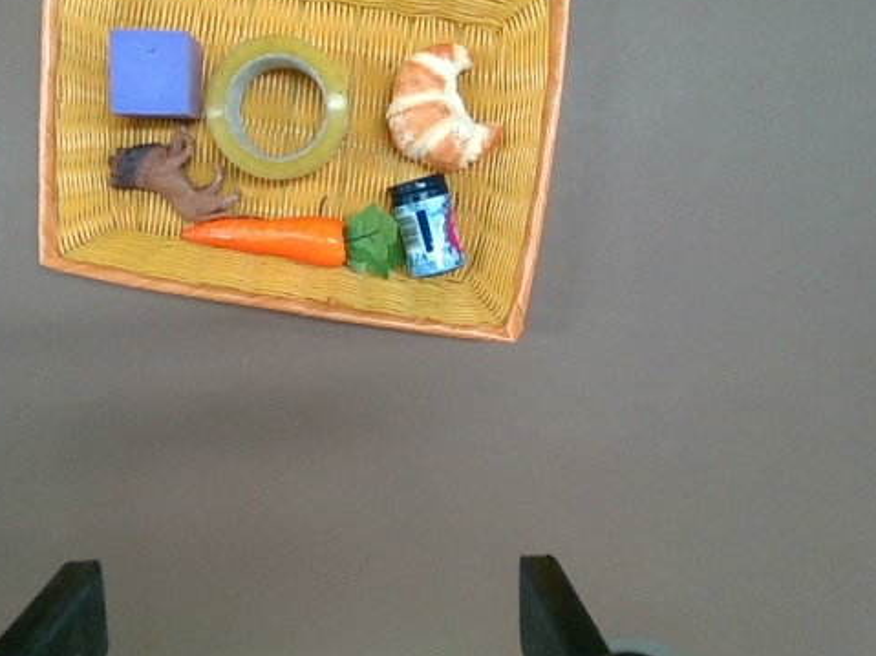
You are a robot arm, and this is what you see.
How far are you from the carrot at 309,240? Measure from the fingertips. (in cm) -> About 44.2 cm
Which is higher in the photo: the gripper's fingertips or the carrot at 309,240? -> The carrot at 309,240
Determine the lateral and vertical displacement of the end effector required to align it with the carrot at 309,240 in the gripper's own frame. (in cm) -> Left: 2.7 cm, up: 6.9 cm
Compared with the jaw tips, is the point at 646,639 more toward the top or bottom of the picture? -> Bottom
